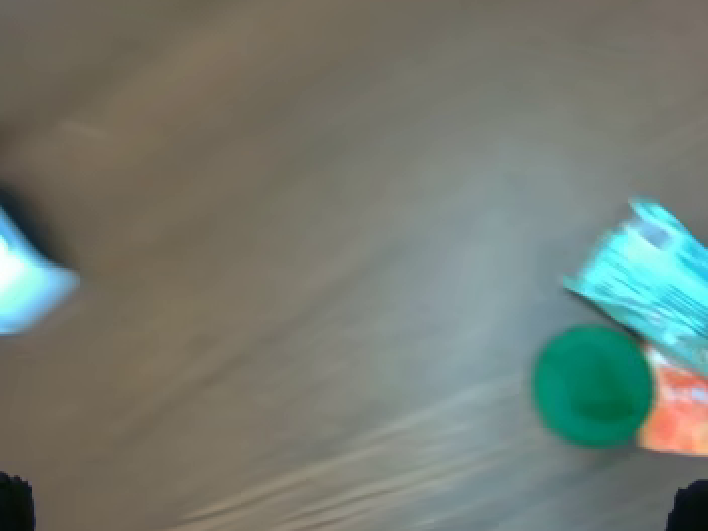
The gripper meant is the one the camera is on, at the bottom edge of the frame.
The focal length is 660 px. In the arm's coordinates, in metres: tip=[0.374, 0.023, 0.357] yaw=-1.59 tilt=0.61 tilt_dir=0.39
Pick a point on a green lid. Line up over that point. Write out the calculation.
Green lid: pixel (592, 385)
Going straight down, the gripper lands at: (507, 388)
Offset right in the image ≈ 0.051 m
Offset up in the image ≈ 0.007 m
Image right, in the arm's axes = (cos(yaw), sin(yaw)) = (cos(-1.59), sin(-1.59)) = (-0.019, -1.000)
Image up, in the arm's axes = (-sin(yaw), cos(yaw)) = (1.000, -0.019)
Move = offset right · image right + offset up · image up = 0.051 · (-0.019, -1.000) + 0.007 · (1.000, -0.019) = (0.006, -0.051) m
New position = tip + move = (0.374, 0.023) + (0.006, -0.051) = (0.380, -0.028) m
Length of the move = √(0.006² + (-0.051)²) = 0.051 m
Lined up already (within 0.02 m)? 0.051 ≥ 0.02, so no
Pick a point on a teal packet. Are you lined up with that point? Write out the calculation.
Teal packet: pixel (680, 294)
Going straight down, the gripper lands at: (507, 388)
Offset right in the image ≈ 0.106 m
Offset up in the image ≈ 0.060 m
Image right, in the arm's axes = (cos(yaw), sin(yaw)) = (cos(-1.59), sin(-1.59)) = (-0.019, -1.000)
Image up, in the arm's axes = (-sin(yaw), cos(yaw)) = (1.000, -0.019)
Move = offset right · image right + offset up · image up = 0.106 · (-0.019, -1.000) + 0.060 · (1.000, -0.019) = (0.058, -0.107) m
New position = tip + move = (0.374, 0.023) + (0.058, -0.107) = (0.432, -0.084) m
Length of the move = √(0.058² + (-0.107)²) = 0.122 m
Lined up (within 0.02 m)? 0.122 ≥ 0.02, so no
